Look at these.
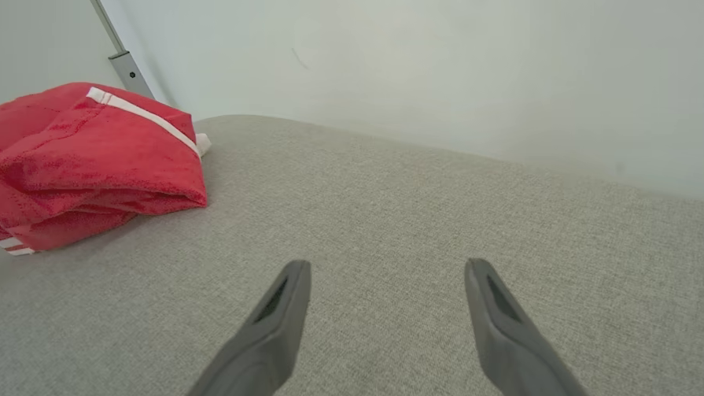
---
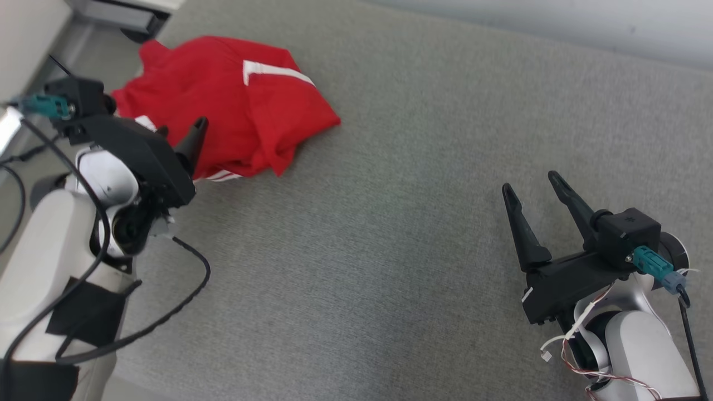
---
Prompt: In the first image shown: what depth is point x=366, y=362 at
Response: 156 millimeters

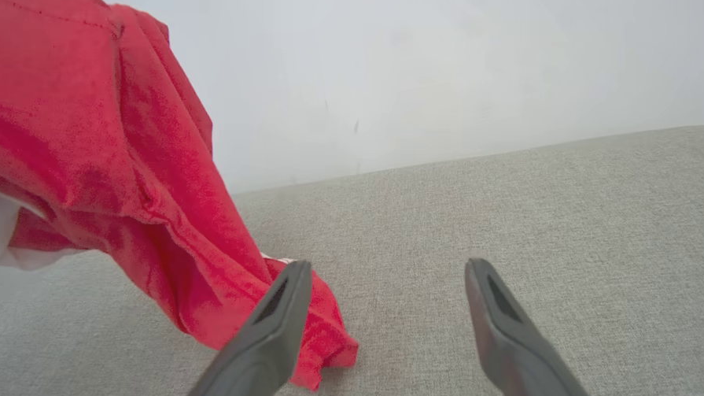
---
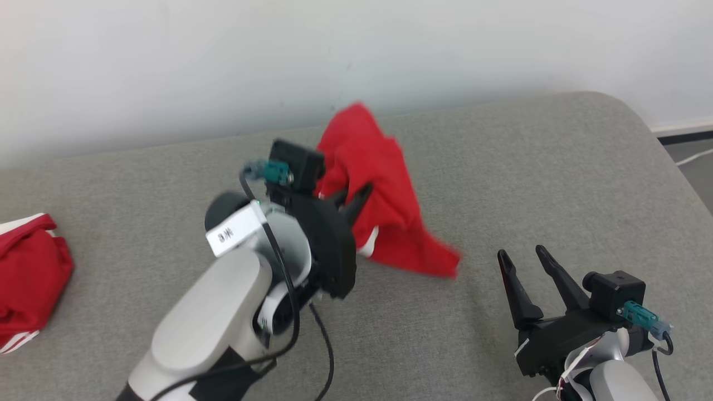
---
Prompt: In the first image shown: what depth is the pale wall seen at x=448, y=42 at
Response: 418 millimeters

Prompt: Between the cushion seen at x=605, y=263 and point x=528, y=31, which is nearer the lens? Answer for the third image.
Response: The cushion seen at x=605, y=263

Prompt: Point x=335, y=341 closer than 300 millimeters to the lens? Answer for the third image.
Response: Yes

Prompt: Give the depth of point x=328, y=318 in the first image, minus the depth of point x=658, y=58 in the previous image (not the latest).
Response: -264 millimeters

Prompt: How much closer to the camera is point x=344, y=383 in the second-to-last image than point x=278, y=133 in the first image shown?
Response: 195 millimeters

